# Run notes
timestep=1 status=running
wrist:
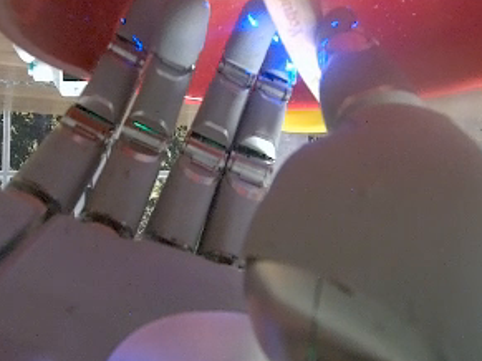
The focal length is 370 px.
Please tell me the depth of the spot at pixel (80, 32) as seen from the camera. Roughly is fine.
12 cm

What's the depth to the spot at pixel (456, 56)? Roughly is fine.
14 cm

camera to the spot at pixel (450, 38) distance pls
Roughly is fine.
14 cm

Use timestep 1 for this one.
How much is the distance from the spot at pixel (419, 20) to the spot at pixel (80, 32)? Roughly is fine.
12 cm

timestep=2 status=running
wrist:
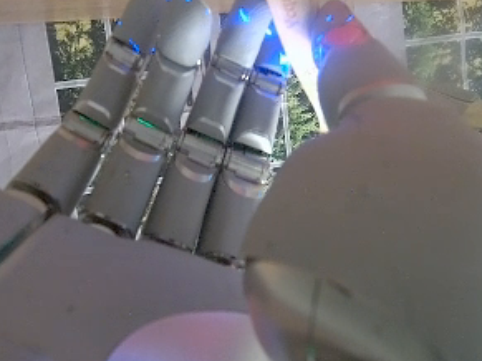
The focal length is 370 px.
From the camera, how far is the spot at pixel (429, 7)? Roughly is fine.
76 cm

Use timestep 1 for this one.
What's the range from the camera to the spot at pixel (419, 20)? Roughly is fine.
14 cm

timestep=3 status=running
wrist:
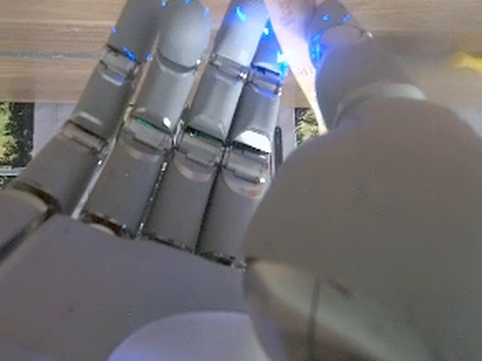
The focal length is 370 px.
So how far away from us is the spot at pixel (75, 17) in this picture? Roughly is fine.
31 cm

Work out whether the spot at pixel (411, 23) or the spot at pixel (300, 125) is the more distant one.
the spot at pixel (300, 125)

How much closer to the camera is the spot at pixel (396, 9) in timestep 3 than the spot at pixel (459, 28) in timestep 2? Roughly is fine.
48 cm

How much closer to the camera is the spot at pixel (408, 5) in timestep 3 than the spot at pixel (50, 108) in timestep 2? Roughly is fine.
39 cm

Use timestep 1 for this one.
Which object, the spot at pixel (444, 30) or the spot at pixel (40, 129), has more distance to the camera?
the spot at pixel (40, 129)

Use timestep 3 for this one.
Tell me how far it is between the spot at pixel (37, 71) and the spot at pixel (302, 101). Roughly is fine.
40 cm

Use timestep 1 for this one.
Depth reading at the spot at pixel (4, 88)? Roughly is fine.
44 cm

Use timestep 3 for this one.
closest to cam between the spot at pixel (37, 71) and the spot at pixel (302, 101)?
the spot at pixel (37, 71)

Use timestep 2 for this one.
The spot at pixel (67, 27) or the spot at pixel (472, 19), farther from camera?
the spot at pixel (472, 19)

